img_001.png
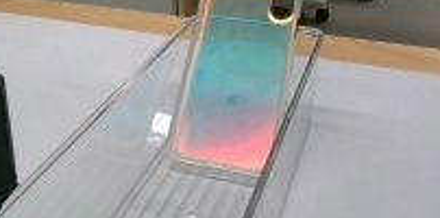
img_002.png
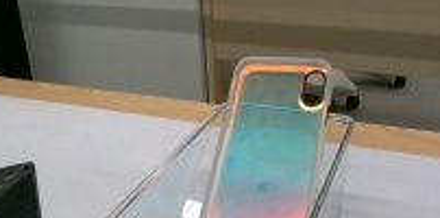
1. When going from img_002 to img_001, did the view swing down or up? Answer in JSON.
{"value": "down"}
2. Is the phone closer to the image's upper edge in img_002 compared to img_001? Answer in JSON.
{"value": "no"}
